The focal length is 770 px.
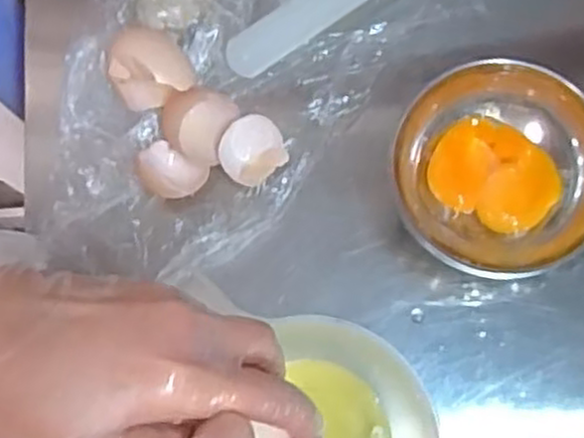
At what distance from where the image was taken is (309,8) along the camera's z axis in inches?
18.41

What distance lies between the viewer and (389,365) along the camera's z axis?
0.372 m

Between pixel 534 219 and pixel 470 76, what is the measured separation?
0.088m

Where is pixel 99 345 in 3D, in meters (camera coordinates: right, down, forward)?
(-0.065, 0.043, 0.263)

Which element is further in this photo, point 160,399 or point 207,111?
point 207,111

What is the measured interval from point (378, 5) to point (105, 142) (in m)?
0.188

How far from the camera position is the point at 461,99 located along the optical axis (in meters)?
0.410

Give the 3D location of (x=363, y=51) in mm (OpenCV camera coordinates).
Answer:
(44, -104, 474)

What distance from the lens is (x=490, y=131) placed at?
43.3 centimetres

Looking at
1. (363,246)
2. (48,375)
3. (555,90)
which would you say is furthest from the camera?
(363,246)

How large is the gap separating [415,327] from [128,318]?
206mm

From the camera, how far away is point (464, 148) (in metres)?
0.431

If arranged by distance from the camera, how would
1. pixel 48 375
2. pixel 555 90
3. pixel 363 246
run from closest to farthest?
pixel 48 375, pixel 555 90, pixel 363 246

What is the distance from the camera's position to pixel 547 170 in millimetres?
428

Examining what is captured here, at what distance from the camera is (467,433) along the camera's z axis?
1.388 feet

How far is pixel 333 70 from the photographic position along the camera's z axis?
0.473 meters

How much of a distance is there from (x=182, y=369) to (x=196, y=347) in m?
0.011

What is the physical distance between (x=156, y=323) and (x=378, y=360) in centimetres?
14.0

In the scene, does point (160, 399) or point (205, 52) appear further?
point (205, 52)

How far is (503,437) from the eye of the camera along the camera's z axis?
42.2cm

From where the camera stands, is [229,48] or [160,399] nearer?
[160,399]

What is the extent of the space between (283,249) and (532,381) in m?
0.158

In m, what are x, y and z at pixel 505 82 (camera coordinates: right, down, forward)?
(0.112, -0.072, 0.402)
